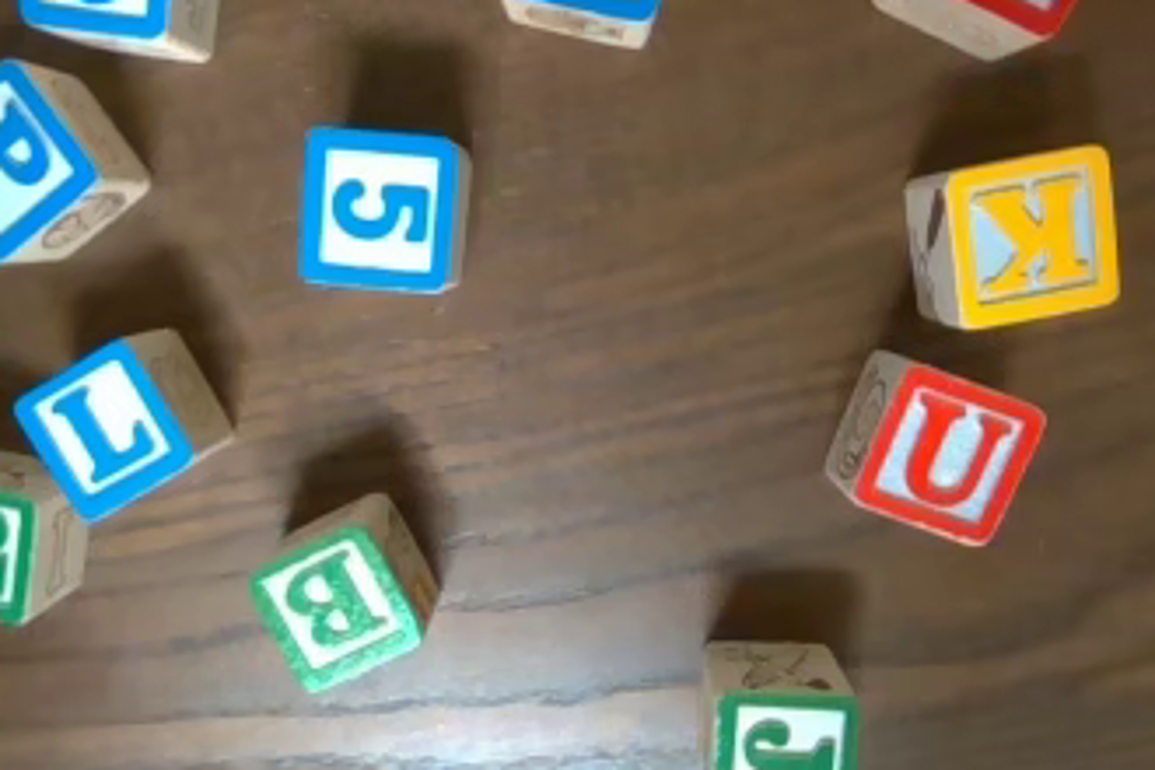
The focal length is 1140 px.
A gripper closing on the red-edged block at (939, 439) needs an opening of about 4 cm.
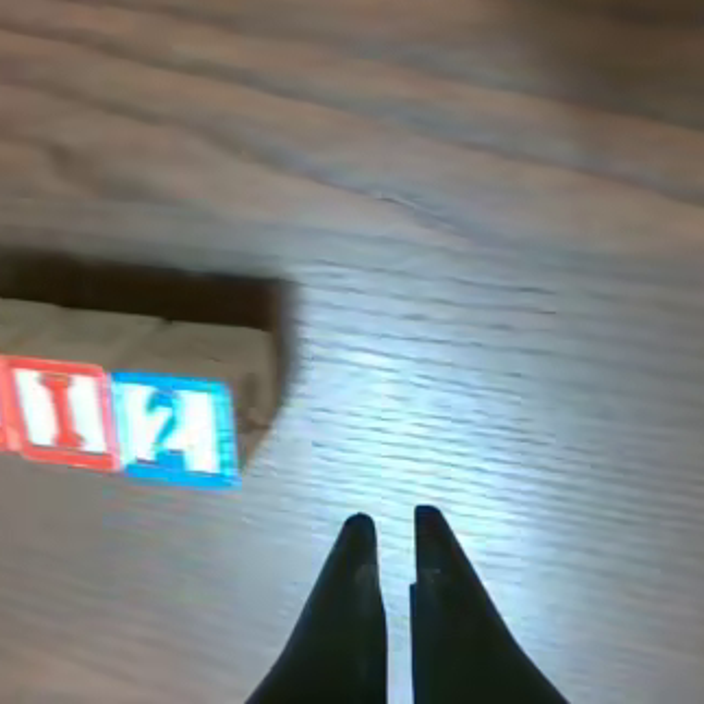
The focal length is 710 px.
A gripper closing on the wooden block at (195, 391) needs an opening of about 4 cm.
